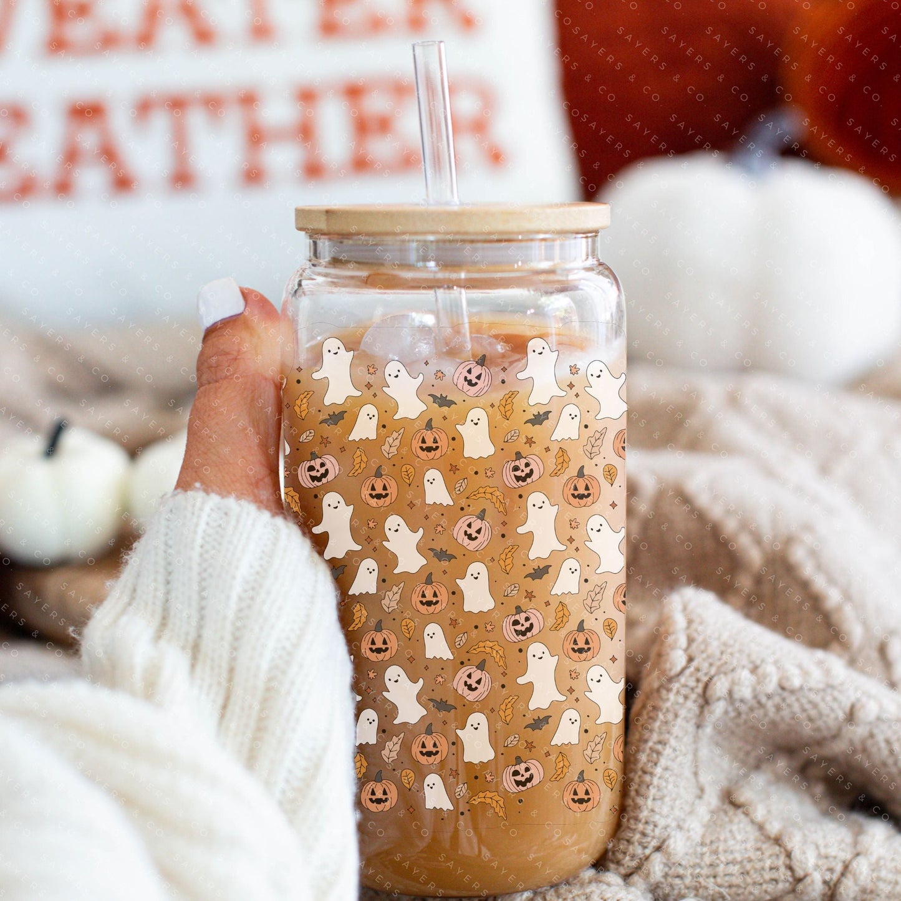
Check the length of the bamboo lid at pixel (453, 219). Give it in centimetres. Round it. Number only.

7

